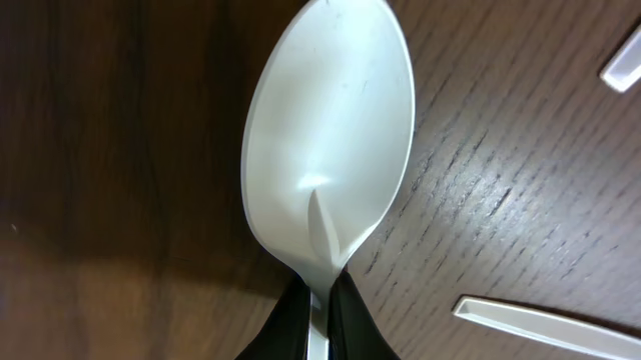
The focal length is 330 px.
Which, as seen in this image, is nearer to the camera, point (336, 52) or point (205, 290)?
point (336, 52)

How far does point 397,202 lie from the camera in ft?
0.277

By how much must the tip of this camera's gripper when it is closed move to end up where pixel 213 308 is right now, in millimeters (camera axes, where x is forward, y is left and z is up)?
(4, 31, -5)

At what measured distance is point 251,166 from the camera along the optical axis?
0.075 meters

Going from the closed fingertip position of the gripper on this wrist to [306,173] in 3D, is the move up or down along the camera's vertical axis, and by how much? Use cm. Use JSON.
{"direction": "up", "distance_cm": 3.6}

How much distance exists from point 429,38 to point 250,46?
38 mm

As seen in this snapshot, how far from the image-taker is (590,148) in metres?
0.080

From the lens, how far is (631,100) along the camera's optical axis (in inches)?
2.96

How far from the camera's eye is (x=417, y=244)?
9.1 centimetres

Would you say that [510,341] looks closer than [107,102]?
No

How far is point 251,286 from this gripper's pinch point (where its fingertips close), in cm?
1.9

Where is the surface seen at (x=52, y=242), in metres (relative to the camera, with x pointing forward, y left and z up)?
(0.087, 0.072, -0.017)

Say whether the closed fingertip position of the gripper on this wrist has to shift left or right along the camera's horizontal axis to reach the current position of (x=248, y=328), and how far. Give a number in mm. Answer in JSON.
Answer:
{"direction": "left", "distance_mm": 22}

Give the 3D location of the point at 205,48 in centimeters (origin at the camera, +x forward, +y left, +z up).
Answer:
(6.8, 2.3, 2.7)

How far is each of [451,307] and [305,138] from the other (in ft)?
0.236

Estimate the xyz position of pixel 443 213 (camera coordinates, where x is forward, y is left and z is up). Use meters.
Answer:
(0.087, -0.034, -0.009)

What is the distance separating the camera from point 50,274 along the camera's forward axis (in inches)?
3.59

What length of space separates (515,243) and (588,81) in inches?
1.77

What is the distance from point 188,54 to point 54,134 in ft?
0.124

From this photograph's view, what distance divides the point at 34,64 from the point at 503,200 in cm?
11.4

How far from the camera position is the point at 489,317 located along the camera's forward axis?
0.335 feet

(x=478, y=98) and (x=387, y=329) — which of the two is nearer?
(x=478, y=98)

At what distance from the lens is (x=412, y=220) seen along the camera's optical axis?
8.7 centimetres

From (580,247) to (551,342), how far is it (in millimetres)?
38

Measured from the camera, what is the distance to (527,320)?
10.3 cm
